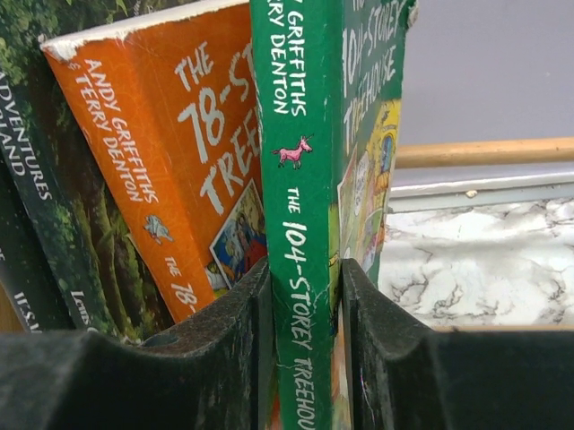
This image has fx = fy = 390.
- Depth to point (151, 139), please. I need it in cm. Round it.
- 10 centimetres
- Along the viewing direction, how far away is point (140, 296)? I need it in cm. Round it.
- 13 centimetres
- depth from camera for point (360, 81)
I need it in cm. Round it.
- 12 centimetres
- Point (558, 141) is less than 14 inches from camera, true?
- yep
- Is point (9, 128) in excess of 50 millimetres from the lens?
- yep
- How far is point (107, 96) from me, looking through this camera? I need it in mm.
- 100 millimetres
